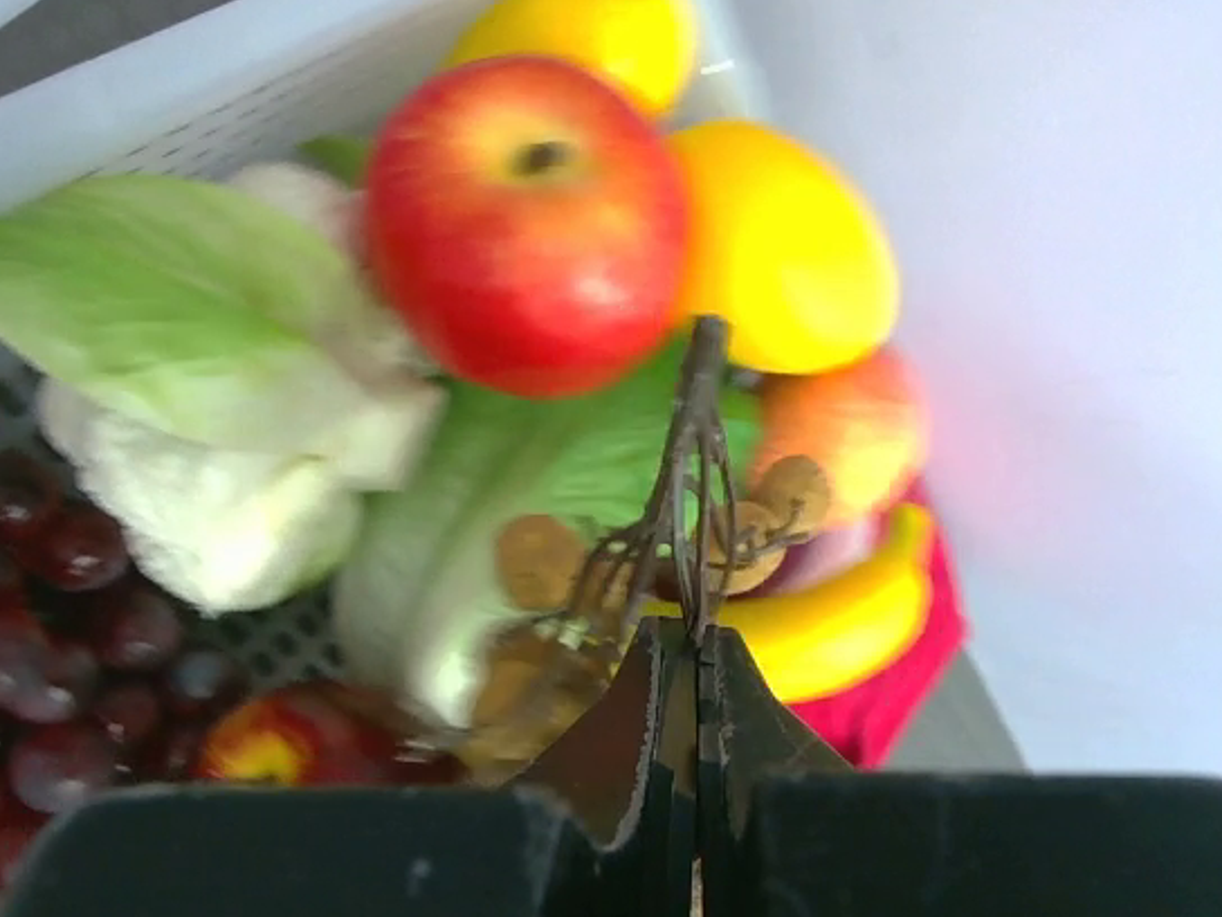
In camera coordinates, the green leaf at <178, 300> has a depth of 6.5 inches.
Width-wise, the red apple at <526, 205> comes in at 2.8 inches.
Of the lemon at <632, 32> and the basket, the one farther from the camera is the lemon.
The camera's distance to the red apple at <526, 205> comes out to 7.2 inches.
